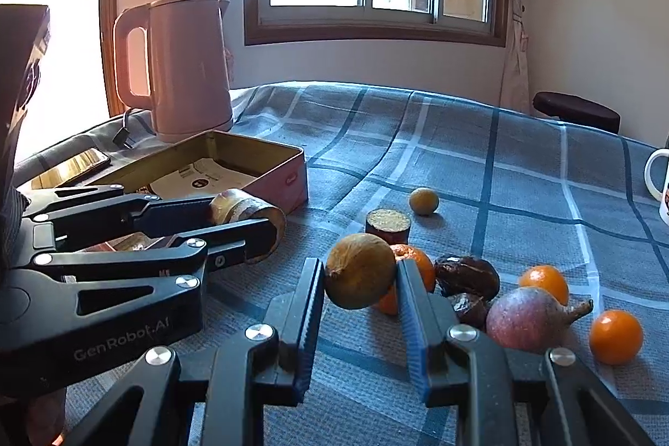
(1) In the photo, compared with the small brownish fruit at (x=360, y=264), is the pink kettle down or up?
Solution: Up.
(2) Camera stays still; the pink kettle moves. Right or left to be horizontally centred?
Solution: Right.
(3) Judging by depth from the camera, is the pink kettle farther or closer than the small brownish fruit at (x=360, y=264)?
Solution: Farther.
(4) Reply with right or left: which side of the pink kettle is the small brownish fruit at (x=360, y=264) on in the image?
Solution: Right.
